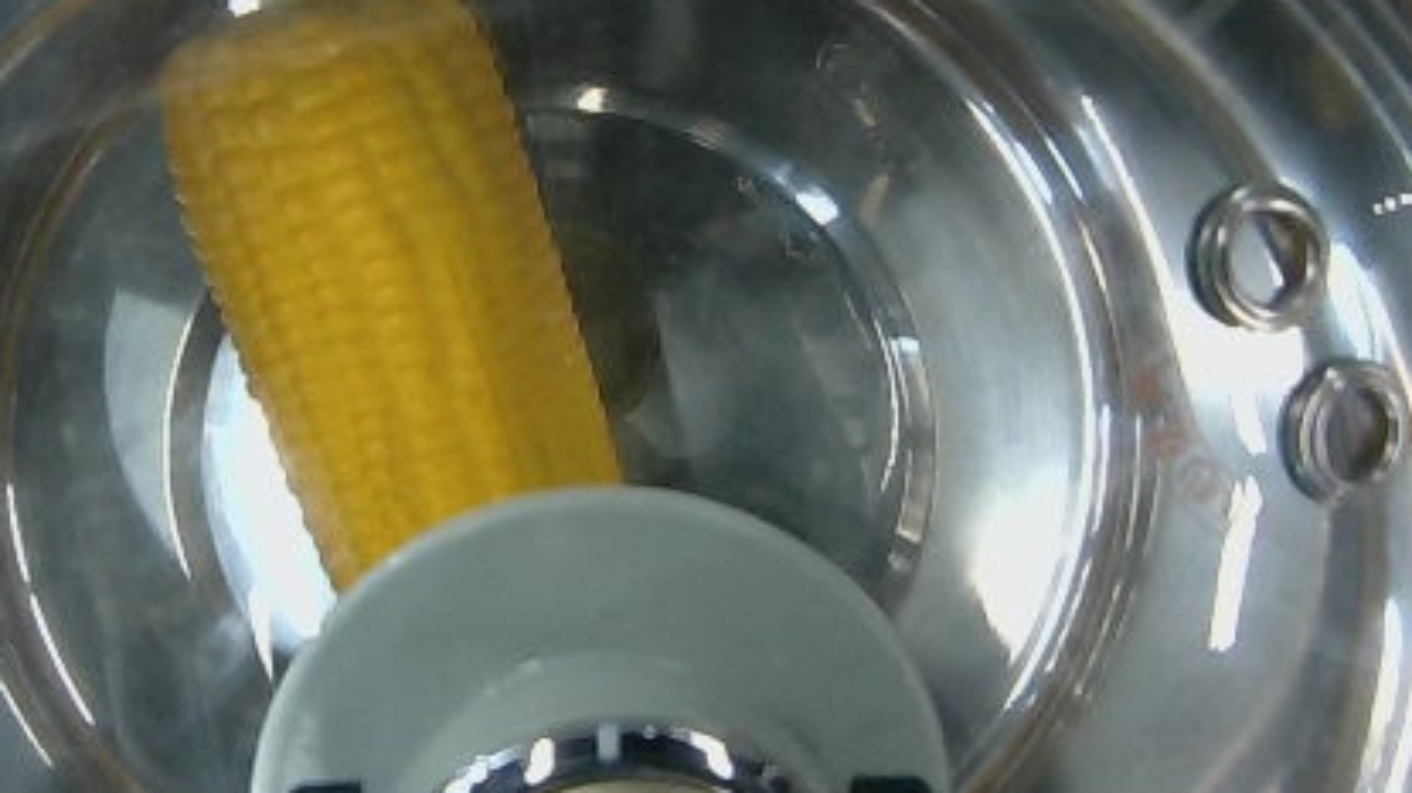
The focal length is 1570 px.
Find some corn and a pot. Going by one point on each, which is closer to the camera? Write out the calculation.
Corn: at (338, 124), depth ~ 21.5 cm
Pot: at (1042, 243), depth ~ 23.8 cm
Depths: 21.5 < 23.8
Closer: corn
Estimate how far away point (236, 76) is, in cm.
21.4
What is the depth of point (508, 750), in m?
0.139
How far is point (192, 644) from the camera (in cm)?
26.1
